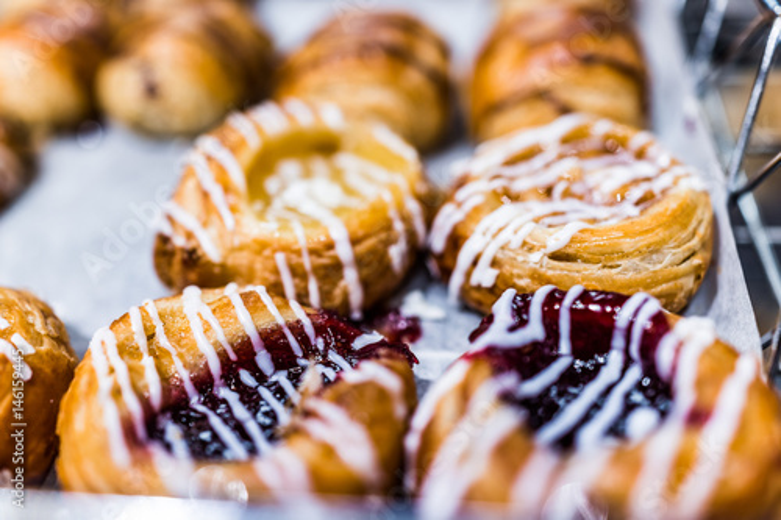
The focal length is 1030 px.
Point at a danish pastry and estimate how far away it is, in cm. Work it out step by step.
Location: (236, 402)
Opposite edges: (64, 405), (414, 398)
Apparent size = √((414 − 64)² + (405 − 398)²) = 350 px
Physical size ≈ 9.7 cm
Depth = focal length × physical size / apparent size = 1030 × 9.7 / 350 = 28.5 cm
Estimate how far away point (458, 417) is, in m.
0.27
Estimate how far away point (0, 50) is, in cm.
44.7
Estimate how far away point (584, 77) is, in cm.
40.1
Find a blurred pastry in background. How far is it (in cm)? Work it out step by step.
Location: (558, 71)
Opposite edges: (470, 88), (642, 56)
Apparent size = √((642 − 470)² + (88 − 56)²) = 175 px
Physical size ≈ 6.9 cm
Depth = focal length × physical size / apparent size = 1030 × 6.9 / 175 = 40.6 cm
